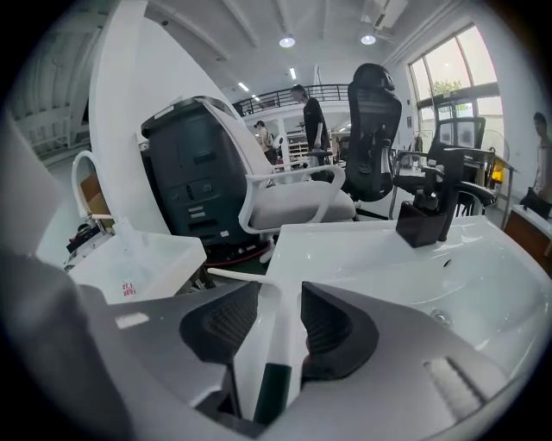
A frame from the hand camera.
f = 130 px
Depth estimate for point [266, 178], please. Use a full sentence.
The camera is separated from point [266, 178] by 39.3 centimeters.
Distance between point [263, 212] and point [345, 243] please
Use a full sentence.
The straight-line distance between point [263, 212] and point [345, 243] is 33.8 centimeters.
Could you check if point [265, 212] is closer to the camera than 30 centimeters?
nope
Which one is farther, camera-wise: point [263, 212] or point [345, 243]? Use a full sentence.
Of point [263, 212] and point [345, 243], the camera is farther from point [263, 212].
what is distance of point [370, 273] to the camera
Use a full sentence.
The camera's distance to point [370, 273] comes out to 15.7 centimeters.
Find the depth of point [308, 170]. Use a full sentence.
In this image, the depth of point [308, 170] is roughly 38.2 centimeters.
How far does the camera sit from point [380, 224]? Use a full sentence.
The depth at point [380, 224] is 23.7 centimeters.
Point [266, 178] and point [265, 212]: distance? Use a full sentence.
Measured in 3D, the distance from point [266, 178] to point [265, 212] is 14.4 centimeters.
